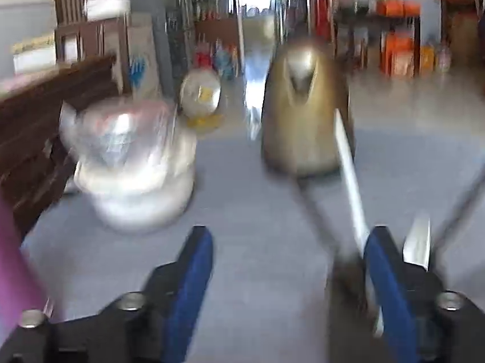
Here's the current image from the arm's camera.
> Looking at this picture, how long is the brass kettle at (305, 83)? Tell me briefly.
It comes to about 21.1 centimetres.
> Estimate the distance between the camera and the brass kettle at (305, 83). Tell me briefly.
50.0 centimetres or so.
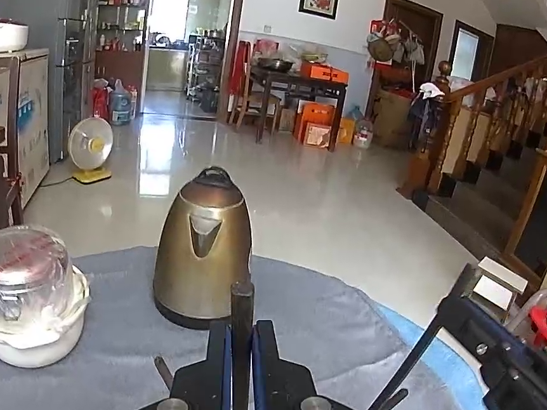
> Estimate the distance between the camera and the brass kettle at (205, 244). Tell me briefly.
53.4 centimetres or so.
